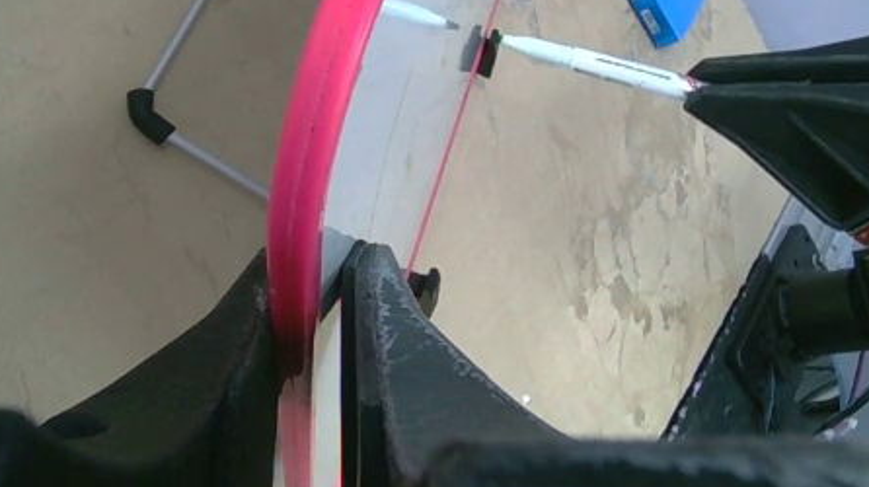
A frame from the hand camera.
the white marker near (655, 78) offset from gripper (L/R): right by 123 mm
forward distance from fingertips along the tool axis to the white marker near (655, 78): 162 mm
